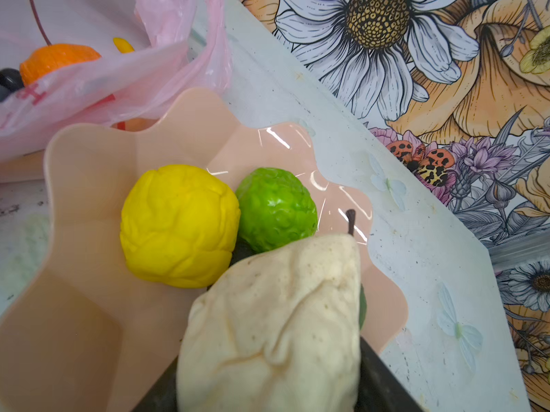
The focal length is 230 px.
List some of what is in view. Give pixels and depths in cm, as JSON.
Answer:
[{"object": "beige fruit", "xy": [275, 303], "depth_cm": 7.0}]

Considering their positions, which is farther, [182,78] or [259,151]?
[259,151]

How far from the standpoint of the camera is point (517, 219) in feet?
1.670

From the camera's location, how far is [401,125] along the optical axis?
487mm

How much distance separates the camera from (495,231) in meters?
0.545

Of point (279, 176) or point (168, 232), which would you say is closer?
point (168, 232)

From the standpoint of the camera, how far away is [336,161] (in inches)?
14.80

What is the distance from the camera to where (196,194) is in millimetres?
134

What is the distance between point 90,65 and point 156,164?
0.058 m

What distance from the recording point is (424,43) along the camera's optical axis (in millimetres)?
400

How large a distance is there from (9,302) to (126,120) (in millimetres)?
116

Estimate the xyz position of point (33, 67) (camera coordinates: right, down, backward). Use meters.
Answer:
(-0.156, -0.083, -0.155)

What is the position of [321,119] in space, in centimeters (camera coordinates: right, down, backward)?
(8.3, -14.1, -41.5)

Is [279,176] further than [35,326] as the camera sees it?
Yes

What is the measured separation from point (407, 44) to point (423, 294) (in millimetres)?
388

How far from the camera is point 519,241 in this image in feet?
1.736

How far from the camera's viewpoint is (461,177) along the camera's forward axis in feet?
1.649
